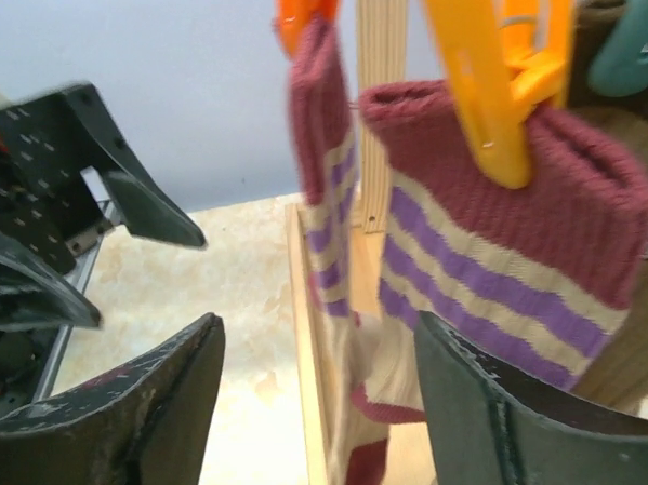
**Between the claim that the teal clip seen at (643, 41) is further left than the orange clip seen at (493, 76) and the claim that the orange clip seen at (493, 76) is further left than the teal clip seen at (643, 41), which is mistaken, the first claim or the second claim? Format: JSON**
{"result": "the first claim"}

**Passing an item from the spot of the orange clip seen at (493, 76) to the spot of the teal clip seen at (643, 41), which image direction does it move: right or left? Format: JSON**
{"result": "right"}

